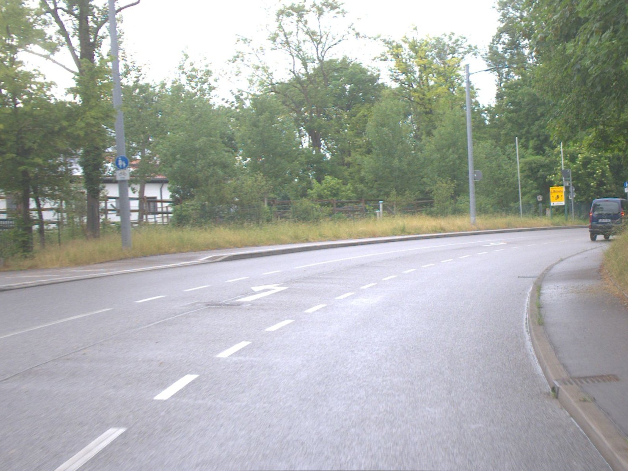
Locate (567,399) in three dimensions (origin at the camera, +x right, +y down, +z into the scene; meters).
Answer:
(2.05, 1.32, 10.85)

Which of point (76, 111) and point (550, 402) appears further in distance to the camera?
point (76, 111)

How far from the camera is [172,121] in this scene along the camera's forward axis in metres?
52.0

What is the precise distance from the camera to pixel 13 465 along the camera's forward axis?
7.81m

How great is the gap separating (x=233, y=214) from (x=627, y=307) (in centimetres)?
4024

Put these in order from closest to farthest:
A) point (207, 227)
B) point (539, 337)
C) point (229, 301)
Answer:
point (539, 337) → point (229, 301) → point (207, 227)

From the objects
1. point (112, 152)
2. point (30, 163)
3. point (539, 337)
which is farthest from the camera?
point (112, 152)

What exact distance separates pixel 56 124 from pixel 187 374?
24.8m

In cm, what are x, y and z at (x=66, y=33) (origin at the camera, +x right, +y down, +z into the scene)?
(-784, -635, 4275)

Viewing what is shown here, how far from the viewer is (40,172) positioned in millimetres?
37184

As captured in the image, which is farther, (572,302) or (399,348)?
(572,302)

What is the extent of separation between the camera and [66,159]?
36299 millimetres

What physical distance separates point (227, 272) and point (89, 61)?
16166mm

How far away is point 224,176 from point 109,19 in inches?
571

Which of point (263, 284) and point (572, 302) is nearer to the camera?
point (572, 302)

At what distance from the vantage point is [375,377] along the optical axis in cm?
1221

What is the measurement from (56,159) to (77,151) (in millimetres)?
1794

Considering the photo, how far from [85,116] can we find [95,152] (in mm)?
7771

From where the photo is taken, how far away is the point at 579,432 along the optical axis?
9222 mm

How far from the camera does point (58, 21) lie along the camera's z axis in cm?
4434

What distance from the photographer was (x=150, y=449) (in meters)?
8.43

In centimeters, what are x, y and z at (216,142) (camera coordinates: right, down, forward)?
(-420, -396, 5757)

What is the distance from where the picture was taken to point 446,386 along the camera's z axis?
38.9 ft
